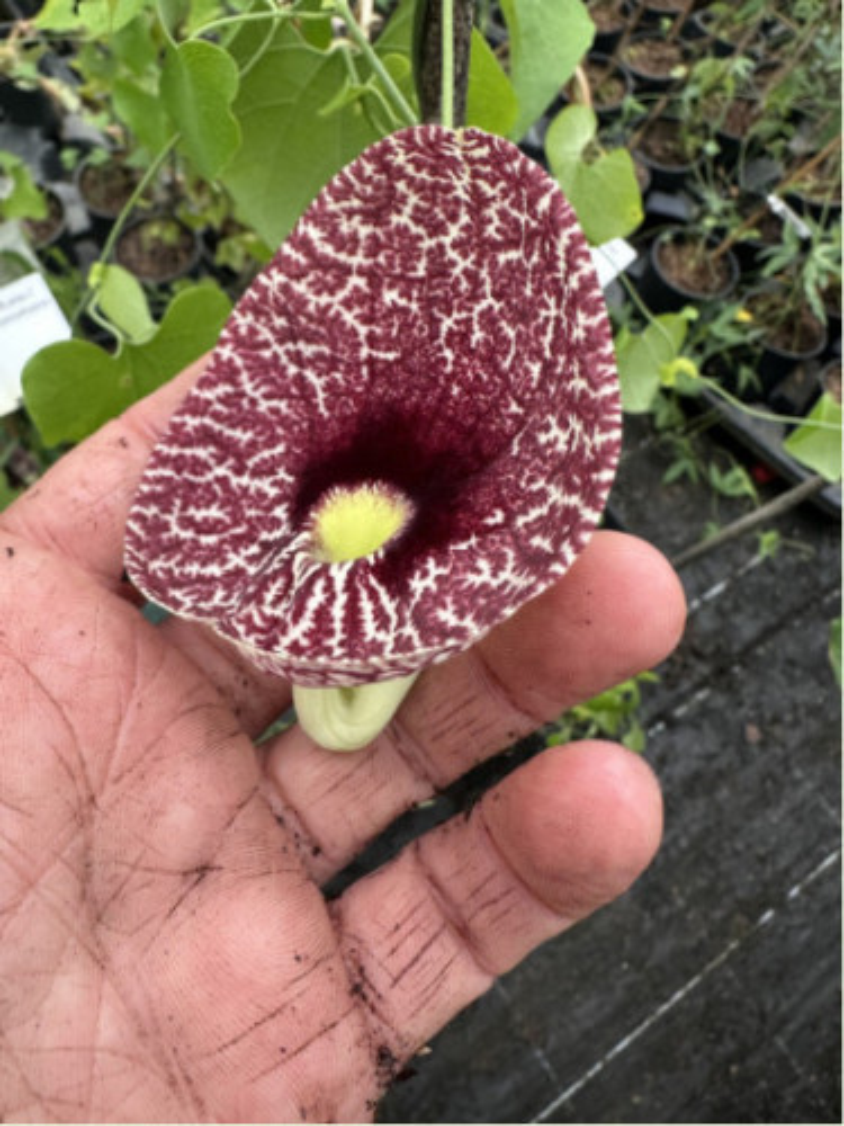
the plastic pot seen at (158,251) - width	0.08 m.
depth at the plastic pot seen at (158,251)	1.45 m.
